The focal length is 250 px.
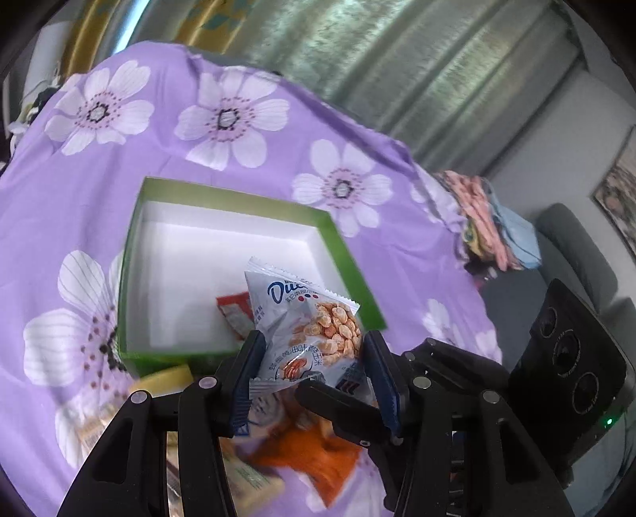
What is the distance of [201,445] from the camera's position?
0.162 ft

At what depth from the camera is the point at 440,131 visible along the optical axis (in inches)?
35.89

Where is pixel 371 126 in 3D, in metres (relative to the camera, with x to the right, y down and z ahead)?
(0.233, -0.607, 0.877)

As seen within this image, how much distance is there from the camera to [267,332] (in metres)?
0.122

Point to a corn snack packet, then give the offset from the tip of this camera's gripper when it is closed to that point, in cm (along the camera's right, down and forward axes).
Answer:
[313,325], offset (-0.1, -0.9, -1.6)

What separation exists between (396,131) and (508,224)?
0.623 meters

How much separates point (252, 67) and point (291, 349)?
1.666 ft

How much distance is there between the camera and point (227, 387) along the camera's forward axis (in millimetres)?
78

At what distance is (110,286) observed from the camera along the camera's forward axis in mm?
186

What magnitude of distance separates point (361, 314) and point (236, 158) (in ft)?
1.264

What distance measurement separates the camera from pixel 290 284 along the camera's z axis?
12.9 cm

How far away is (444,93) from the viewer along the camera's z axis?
2.497 feet

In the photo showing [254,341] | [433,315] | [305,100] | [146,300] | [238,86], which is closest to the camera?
[254,341]

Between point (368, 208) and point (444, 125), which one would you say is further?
point (444, 125)

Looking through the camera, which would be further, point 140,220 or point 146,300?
point 140,220

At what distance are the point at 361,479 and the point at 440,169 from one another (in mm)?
1336

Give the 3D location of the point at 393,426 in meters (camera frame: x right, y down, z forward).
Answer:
(0.026, 0.053, 0.068)

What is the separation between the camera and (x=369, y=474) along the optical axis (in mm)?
203
